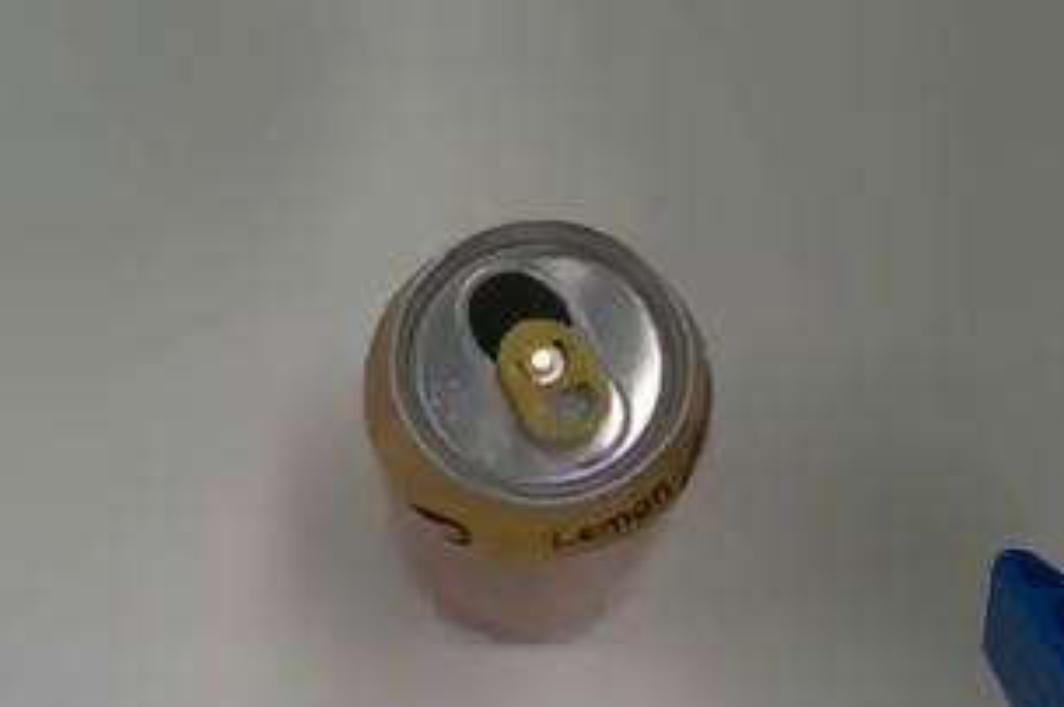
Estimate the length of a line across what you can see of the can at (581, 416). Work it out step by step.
Physical size ≈ 6.1 cm
Edge pixels: (384, 473), (707, 381)
Size in the image = sqrt((707 - 384)^2 + (473 - 381)^2) = 336 px
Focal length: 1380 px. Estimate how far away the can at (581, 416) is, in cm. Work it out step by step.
Depth = focal length * physical size / size in the image = 1380 * 6.1 / 336 = 25.1 cm
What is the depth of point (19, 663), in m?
0.343
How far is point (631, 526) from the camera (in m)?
0.249
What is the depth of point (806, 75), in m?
0.423
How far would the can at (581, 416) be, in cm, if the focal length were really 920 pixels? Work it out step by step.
Depth = focal length * physical size / size in the image = 920 * 6.1 / 336 = 16.7 cm
